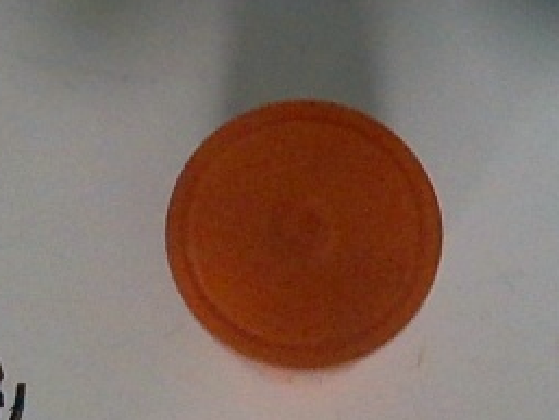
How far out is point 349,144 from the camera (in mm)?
144

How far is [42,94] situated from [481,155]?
120mm

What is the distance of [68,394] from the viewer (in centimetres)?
21.5

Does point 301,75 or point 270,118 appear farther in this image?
point 301,75

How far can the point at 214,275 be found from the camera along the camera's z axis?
14.0cm

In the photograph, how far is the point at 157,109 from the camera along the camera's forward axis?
23.1cm

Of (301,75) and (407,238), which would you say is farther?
(301,75)

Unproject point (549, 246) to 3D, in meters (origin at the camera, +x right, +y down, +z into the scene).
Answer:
(0.070, 0.009, 0.228)

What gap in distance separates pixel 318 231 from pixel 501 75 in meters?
0.118

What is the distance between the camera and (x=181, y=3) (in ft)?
0.782

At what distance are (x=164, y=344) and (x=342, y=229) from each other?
91 millimetres

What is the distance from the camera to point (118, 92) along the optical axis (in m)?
0.232

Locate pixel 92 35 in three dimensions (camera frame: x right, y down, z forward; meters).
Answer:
(-0.052, -0.048, 0.236)

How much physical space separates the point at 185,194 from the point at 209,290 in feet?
0.053

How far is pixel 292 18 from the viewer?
9.41 inches

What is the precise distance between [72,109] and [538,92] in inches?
4.98

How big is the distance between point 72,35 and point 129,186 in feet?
0.153

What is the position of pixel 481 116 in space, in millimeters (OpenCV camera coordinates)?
(55, -26, 236)

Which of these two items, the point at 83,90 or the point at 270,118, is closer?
the point at 270,118

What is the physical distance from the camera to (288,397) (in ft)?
0.711

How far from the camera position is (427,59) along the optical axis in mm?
239
